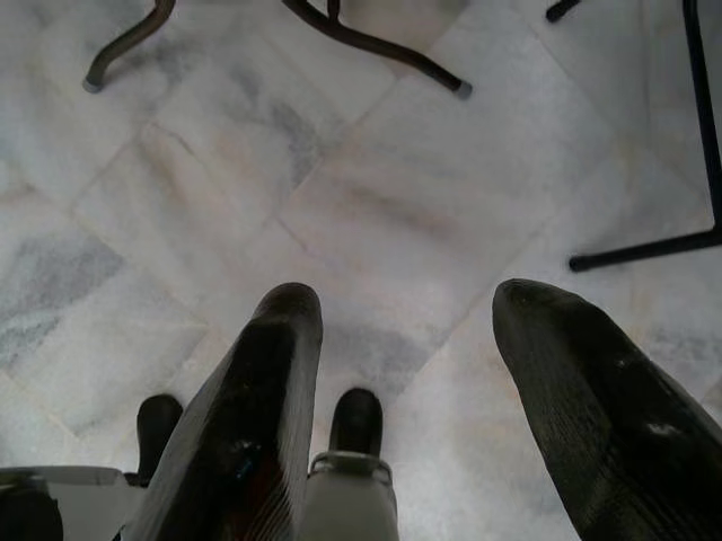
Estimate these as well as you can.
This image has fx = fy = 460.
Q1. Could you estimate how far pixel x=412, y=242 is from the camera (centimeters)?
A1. I'd say 69.0 centimeters.

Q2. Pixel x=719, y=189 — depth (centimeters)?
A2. 51.1 centimeters.

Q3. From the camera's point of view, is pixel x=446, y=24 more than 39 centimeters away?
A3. Yes

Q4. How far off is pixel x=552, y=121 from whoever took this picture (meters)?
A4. Depth: 0.716 meters.

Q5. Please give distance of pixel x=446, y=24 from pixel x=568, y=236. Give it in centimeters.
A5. Close to 40.4 centimeters.

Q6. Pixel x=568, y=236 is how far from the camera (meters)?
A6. About 0.680 meters.

